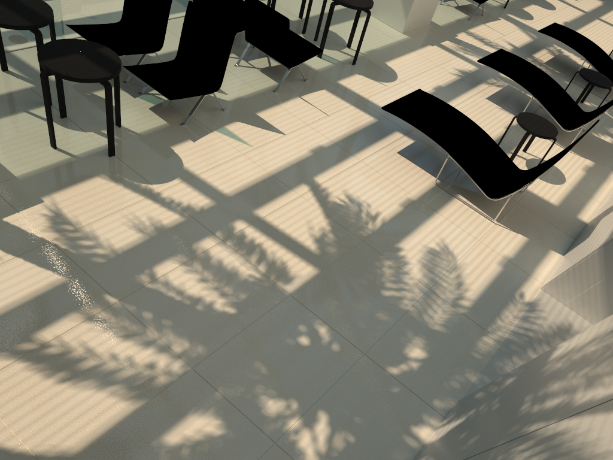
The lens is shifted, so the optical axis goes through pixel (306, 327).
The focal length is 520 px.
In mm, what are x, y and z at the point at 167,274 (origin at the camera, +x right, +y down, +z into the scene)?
(-1150, -439, 4312)

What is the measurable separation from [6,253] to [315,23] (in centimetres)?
640

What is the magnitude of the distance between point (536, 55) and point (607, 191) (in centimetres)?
420

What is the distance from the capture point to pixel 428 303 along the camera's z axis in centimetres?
485

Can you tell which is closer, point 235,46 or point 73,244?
point 73,244

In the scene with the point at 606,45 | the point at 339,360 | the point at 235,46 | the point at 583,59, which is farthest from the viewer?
the point at 606,45

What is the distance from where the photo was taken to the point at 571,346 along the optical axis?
315 cm

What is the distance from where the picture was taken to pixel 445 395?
4.23 m

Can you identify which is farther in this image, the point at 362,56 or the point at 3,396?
the point at 362,56

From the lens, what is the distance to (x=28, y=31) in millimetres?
5736

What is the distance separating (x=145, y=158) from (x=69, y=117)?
3.05 ft

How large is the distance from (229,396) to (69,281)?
1.56 m

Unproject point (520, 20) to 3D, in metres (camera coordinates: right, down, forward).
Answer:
(4.43, -6.36, 10.81)

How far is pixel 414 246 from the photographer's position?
210 inches

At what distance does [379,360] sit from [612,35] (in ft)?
39.2

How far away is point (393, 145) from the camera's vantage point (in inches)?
255

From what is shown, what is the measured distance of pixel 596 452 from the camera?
1.95 meters

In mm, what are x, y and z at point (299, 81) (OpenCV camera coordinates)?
(-99, -3248, 6894)

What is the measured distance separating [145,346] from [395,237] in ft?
9.15

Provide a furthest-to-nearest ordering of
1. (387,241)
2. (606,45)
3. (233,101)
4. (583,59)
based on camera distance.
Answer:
(606,45) > (583,59) > (233,101) > (387,241)

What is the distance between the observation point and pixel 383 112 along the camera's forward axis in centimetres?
691

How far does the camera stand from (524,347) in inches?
189

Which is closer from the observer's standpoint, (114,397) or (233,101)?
(114,397)
